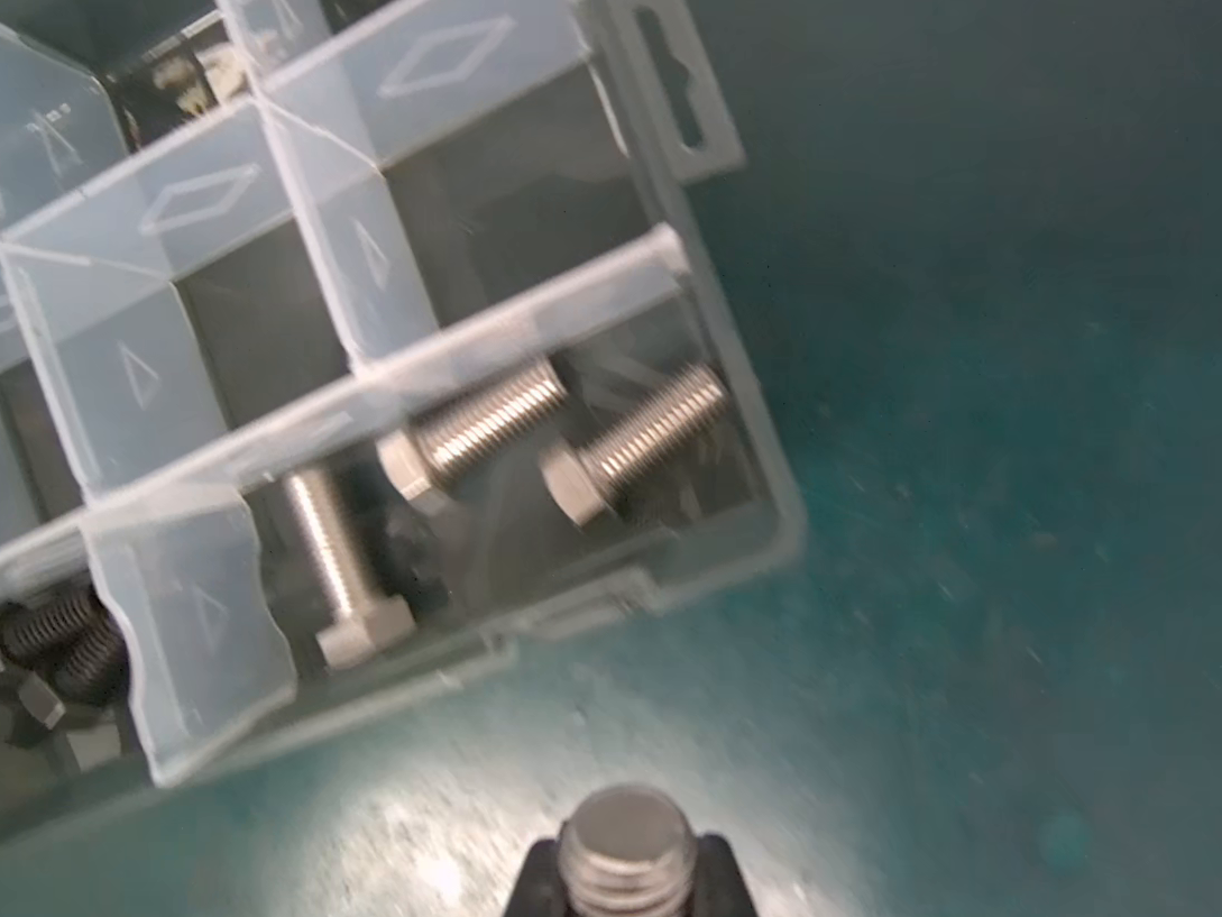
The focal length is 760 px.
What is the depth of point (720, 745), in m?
0.213
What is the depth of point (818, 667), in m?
0.208
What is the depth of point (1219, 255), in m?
0.189
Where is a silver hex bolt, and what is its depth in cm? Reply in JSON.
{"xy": [370, 621], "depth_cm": 20.3}
